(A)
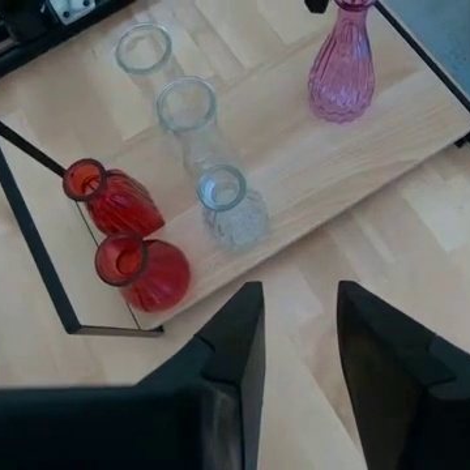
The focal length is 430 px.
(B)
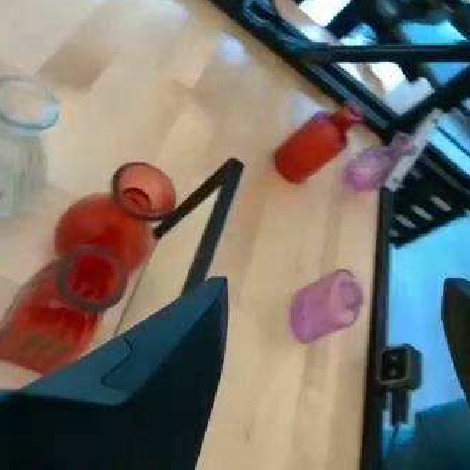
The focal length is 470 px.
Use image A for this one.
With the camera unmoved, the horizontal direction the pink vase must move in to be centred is left.
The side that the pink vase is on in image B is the right.
